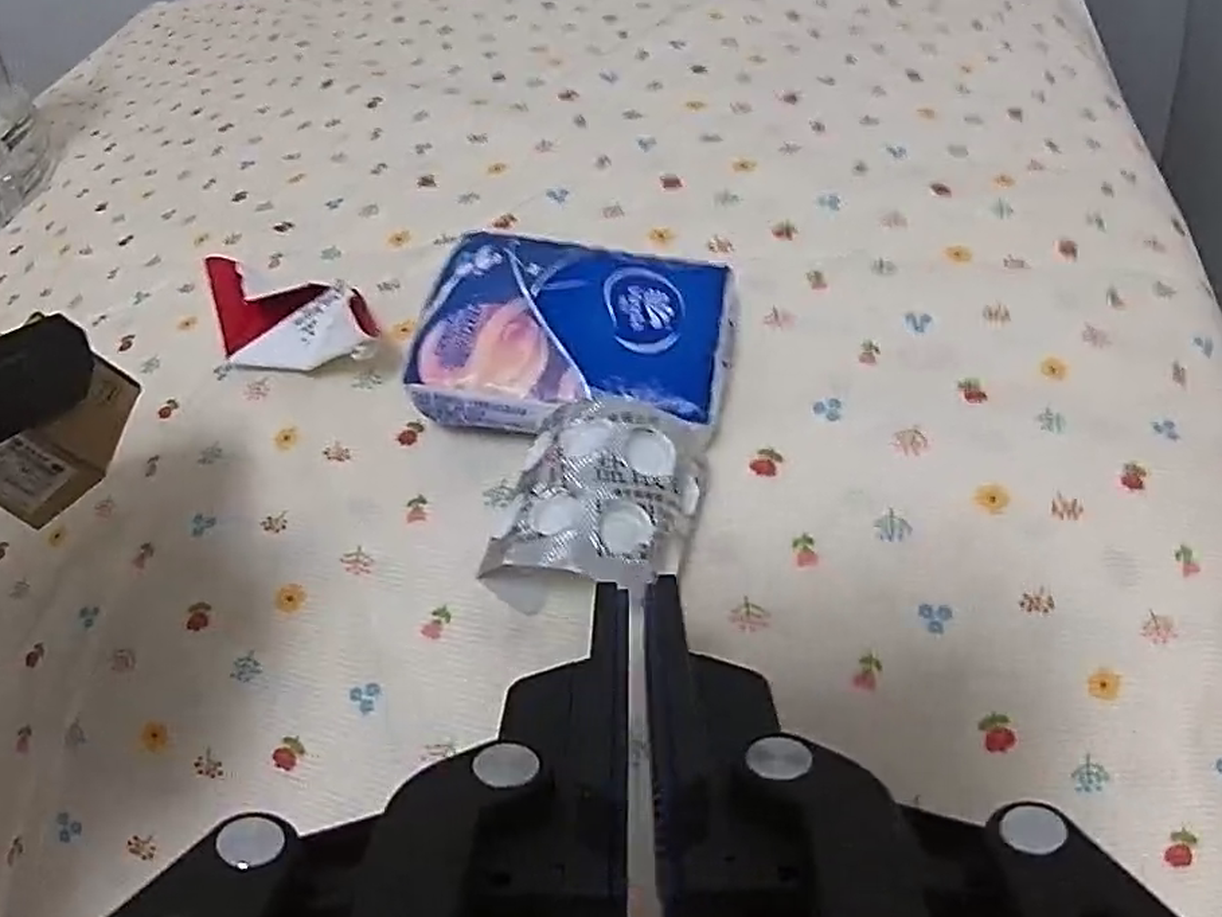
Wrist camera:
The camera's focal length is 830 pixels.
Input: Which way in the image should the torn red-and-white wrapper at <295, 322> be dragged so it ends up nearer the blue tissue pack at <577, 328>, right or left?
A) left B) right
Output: B) right
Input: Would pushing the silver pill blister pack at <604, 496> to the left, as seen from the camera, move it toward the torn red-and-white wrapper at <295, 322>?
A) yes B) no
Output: A) yes
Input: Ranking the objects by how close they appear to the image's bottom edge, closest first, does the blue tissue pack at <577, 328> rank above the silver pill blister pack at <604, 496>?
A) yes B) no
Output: B) no
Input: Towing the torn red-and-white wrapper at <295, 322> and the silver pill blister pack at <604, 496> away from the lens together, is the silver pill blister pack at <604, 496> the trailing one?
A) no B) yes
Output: B) yes
